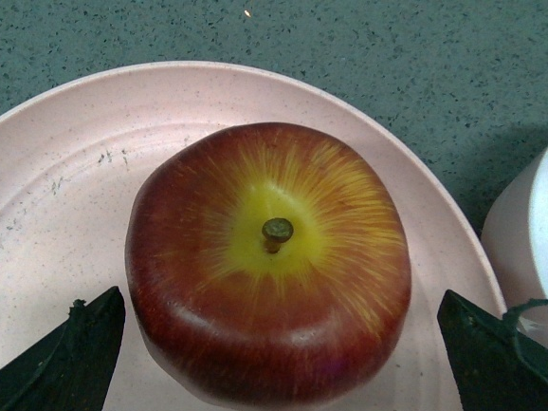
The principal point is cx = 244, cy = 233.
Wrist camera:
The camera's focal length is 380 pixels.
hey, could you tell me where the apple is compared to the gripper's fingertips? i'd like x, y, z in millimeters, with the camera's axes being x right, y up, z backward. -5, 14, 18
